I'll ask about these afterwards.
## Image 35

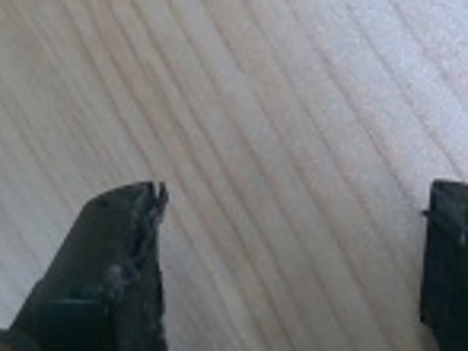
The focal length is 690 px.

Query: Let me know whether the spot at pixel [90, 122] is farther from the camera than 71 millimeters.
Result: Yes
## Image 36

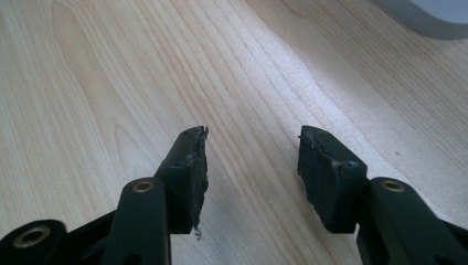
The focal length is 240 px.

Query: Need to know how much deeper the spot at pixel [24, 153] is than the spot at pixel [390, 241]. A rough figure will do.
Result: 117 millimeters
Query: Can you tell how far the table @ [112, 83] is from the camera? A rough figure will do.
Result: 161 millimeters
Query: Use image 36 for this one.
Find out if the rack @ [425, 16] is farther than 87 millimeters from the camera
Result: Yes
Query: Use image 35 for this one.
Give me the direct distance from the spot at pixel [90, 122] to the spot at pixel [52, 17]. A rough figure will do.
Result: 25 millimeters
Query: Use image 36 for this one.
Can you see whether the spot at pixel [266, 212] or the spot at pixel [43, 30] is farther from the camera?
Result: The spot at pixel [43, 30]
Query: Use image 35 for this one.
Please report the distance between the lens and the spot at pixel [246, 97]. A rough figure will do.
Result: 130 millimeters
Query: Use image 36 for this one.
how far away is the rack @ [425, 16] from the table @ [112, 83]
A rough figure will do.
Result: 178 millimeters
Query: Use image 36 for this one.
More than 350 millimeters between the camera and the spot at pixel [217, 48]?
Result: No
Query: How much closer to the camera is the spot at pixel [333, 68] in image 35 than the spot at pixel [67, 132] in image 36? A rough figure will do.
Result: 37 millimeters
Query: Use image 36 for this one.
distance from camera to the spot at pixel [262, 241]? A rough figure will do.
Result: 118 millimeters
